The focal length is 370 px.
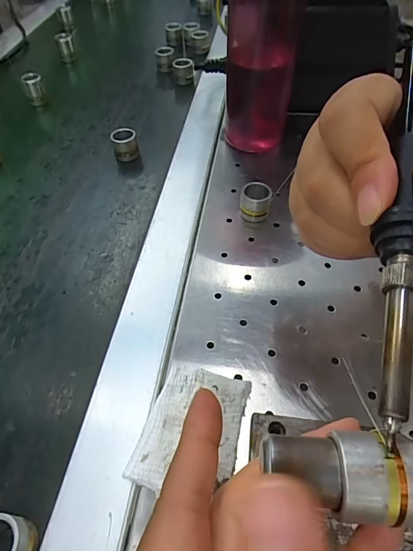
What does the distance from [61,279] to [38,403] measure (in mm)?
94

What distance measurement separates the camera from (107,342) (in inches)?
9.70

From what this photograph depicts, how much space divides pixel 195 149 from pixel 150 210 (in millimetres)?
93

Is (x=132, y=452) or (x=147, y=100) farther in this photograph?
(x=147, y=100)

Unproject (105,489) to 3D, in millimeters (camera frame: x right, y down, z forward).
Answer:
(-51, 109, 190)

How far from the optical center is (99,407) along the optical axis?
216 millimetres

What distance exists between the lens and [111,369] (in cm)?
23.1

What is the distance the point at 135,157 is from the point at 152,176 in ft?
0.122

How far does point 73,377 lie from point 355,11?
1.264ft

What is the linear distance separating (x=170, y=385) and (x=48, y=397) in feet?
0.253

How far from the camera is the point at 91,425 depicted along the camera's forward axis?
0.692 feet

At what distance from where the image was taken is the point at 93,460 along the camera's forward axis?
0.652 feet

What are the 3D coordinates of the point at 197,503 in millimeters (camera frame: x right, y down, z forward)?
(-3, 75, 122)

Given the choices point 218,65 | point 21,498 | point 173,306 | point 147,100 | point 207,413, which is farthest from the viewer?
point 147,100

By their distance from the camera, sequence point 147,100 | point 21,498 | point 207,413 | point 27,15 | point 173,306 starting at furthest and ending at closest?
point 27,15
point 147,100
point 173,306
point 21,498
point 207,413

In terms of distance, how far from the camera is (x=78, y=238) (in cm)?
31.2

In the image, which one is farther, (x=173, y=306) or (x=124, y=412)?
(x=173, y=306)

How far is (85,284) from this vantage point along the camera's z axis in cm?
27.7

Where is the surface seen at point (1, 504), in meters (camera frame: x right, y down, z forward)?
(-0.106, 0.118, 0.193)

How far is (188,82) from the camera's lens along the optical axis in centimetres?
48.7

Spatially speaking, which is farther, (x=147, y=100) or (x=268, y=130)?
(x=147, y=100)

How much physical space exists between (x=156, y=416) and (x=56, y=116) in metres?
0.399

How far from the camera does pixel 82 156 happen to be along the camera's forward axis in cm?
38.7
